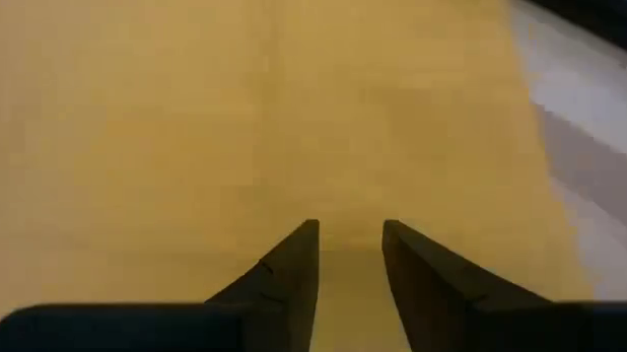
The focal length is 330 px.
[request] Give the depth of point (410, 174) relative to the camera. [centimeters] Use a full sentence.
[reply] The camera is separated from point (410, 174) by 13.8 cm.
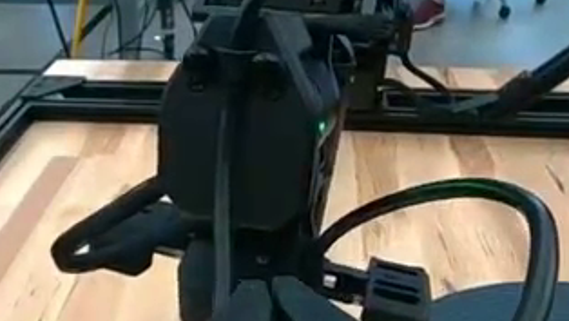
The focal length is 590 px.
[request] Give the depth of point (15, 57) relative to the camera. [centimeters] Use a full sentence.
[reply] The camera is separated from point (15, 57) by 296.2 cm.
